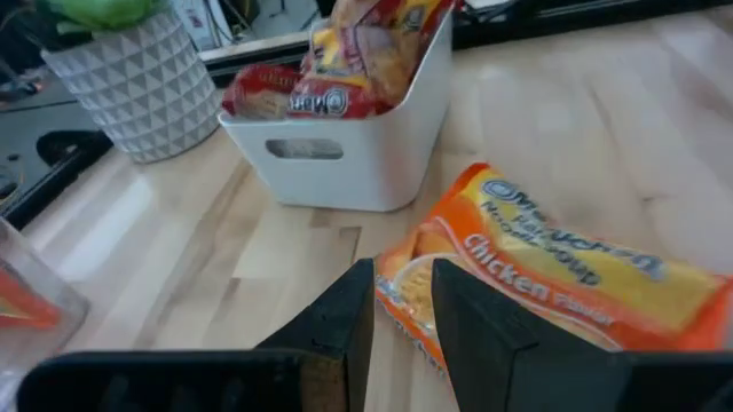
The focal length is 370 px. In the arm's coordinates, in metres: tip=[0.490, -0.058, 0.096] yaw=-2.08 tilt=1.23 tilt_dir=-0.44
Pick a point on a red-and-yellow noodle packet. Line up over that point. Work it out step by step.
Red-and-yellow noodle packet: at (635, 301)
Where the gripper would land: (433, 405)
Error right in the picture ≈ 0.088 m
Error up in the picture ≈ 0.019 m
Picture right, in the arm's axes = (cos(yaw), sin(yaw)) = (cos(-2.08), sin(-2.08)) = (-0.487, -0.873)
Picture up, in the arm's axes = (-sin(yaw), cos(yaw)) = (0.873, -0.487)
Move = error right × picture right + error up × picture up = 0.088 × (-0.487, -0.873) + 0.019 × (0.873, -0.487) = (-0.026, -0.086) m
Goal = tip + move = (0.490, -0.058) + (-0.026, -0.086) = (0.464, -0.144) m
Length of the move = √((-0.026)² + (-0.086)²) = 0.090 m
Lined up to begin with (within 0.02 m)? 0.090 ≥ 0.02, so no
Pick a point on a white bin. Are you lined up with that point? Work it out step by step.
White bin: at (368, 181)
Where the gripper would land: (433, 405)
Error right in the picture ≈ -0.024 m
Error up in the picture ≈ 0.131 m
Picture right, in the arm's axes = (cos(yaw), sin(yaw)) = (cos(-2.08), sin(-2.08)) = (-0.487, -0.873)
Picture up, in the arm's axes = (-sin(yaw), cos(yaw)) = (0.873, -0.487)
Move = error right × picture right + error up × picture up = -0.024 × (-0.487, -0.873) + 0.131 × (0.873, -0.487) = (0.126, -0.043) m
Goal = tip + move = (0.490, -0.058) + (0.126, -0.043) = (0.616, -0.101) m
Length of the move = √(0.126² + (-0.043)²) = 0.133 m
Lined up (within 0.02 m)? 0.133 ≥ 0.02, so no
